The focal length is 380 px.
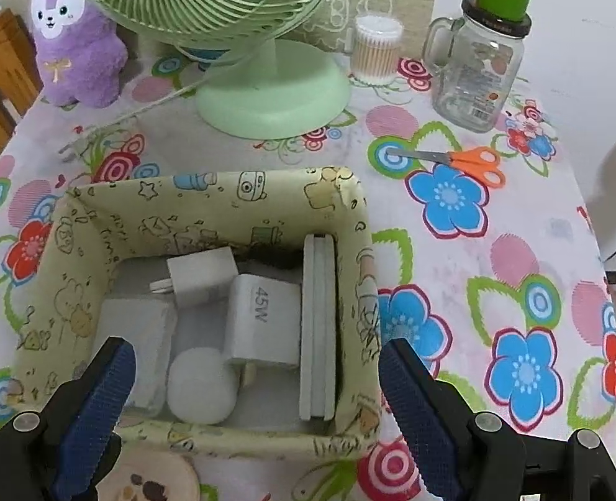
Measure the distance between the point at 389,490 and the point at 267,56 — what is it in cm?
39.6

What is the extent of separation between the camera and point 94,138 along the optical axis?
0.37m

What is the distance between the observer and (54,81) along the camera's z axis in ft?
1.18

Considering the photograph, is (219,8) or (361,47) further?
(361,47)

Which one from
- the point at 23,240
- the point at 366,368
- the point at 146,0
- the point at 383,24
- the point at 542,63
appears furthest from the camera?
the point at 542,63

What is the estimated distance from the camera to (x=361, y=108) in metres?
0.39

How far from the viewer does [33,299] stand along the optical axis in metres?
0.18

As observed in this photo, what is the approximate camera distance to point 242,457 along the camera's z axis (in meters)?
0.15

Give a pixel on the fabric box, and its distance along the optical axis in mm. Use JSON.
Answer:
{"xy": [196, 197], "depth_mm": 227}

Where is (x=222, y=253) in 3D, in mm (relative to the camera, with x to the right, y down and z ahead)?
(-58, 2, 257)

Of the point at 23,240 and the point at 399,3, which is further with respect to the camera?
the point at 399,3

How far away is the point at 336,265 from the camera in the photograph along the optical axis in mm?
251

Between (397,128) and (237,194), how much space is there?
0.23 m

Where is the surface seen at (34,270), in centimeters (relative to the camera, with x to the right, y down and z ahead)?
(-25.6, 2.0, 29.4)

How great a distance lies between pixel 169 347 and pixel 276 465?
0.11m

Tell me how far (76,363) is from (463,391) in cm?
27.2

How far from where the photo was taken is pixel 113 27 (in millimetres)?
357

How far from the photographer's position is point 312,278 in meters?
0.24
